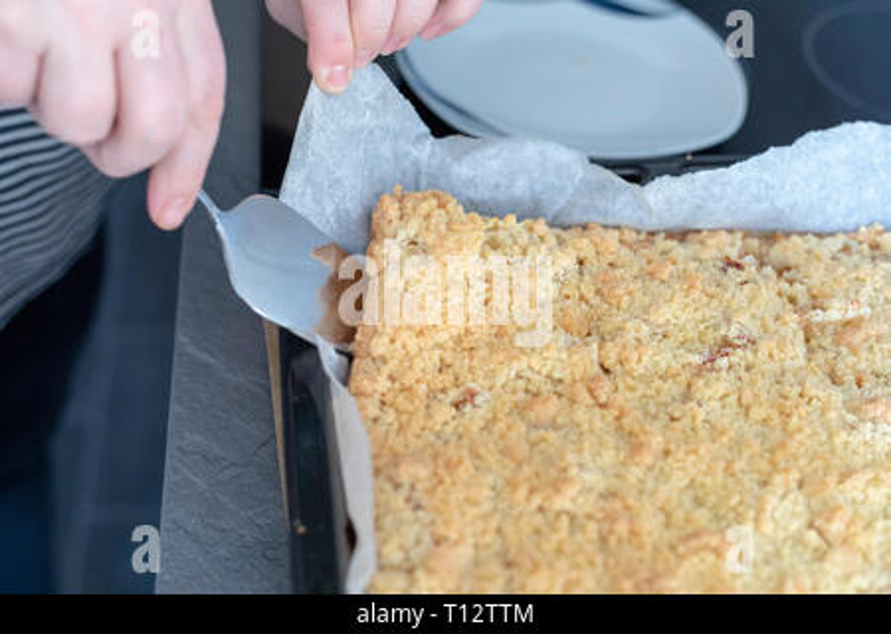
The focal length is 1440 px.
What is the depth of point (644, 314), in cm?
64.6
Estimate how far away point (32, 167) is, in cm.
69.8
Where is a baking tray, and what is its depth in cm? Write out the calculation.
Location: (321, 440)
Opposite edges: (290, 504), (733, 155)
Size in pixels = √((733 − 290)² + (504 − 155)²) = 564 px
Actual size ≈ 22.5 cm
Depth = focal length × actual size / size in pixels = 1440 × 22.5 / 564 = 57.4 cm
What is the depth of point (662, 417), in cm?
60.3
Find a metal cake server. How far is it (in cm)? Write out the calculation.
Location: (274, 260)
Opposite edges: (202, 191), (315, 337)
Size in pixels = √((315 − 202)² + (337 − 191)²) = 185 px
Actual size ≈ 8.0 cm
Depth = focal length × actual size / size in pixels = 1440 × 8.0 / 185 = 62.3 cm
